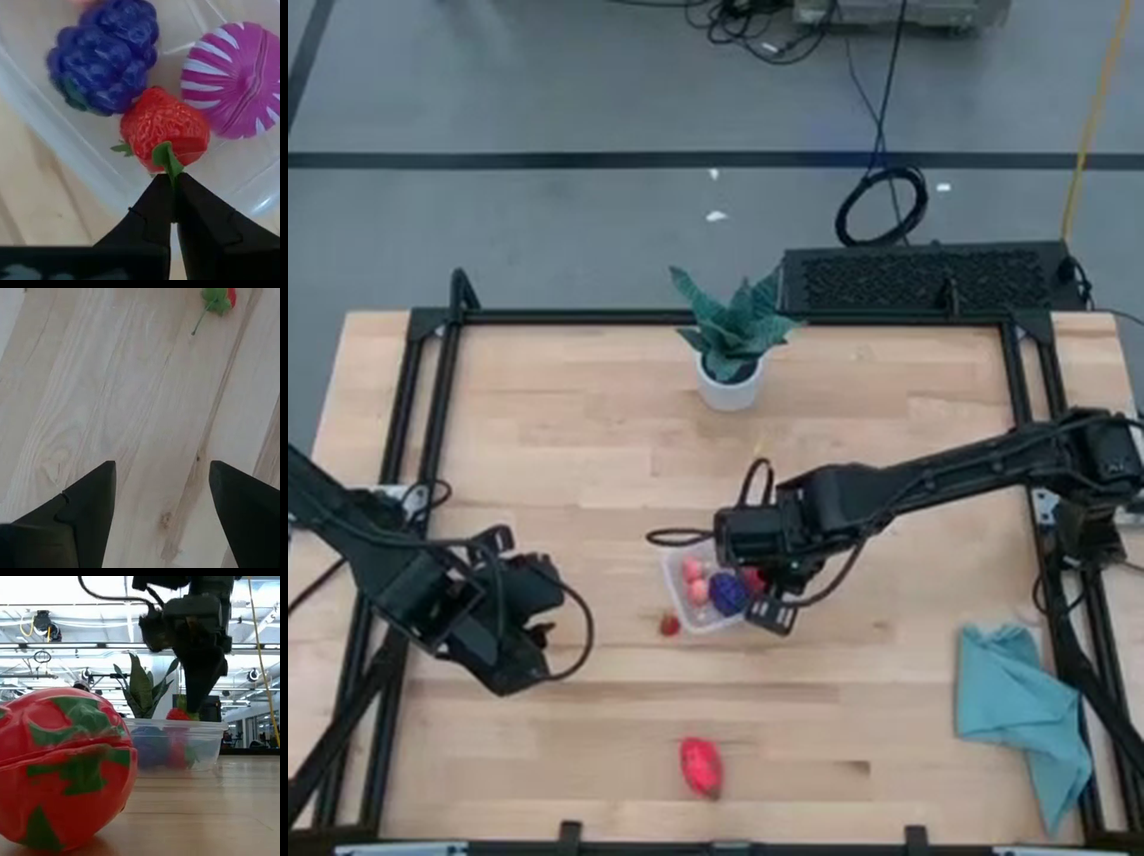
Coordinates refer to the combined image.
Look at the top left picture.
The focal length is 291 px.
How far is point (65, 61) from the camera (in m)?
0.129
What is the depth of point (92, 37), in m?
0.127
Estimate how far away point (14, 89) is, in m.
0.181
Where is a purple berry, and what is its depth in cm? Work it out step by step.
Position in the image: (105, 54)
Opposite edges: (52, 49), (138, 96)
Apparent size = √((138 − 52)² + (96 − 49)²) = 98 px
True size ≈ 4.5 cm
Distance from the camera = focal length × true size ÷ apparent size = 291 × 4.5 ÷ 98 = 13.4 cm
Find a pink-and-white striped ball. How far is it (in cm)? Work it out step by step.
Position in the image: (239, 79)
Opposite edges: (202, 36), (278, 120)
Apparent size = √((278 − 202)² + (120 − 36)²) = 113 px
True size ≈ 5.2 cm
Distance from the camera = focal length × true size ÷ apparent size = 291 × 5.2 ÷ 113 = 13.4 cm
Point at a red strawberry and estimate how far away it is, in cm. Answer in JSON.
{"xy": [161, 128], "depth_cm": 11.8}
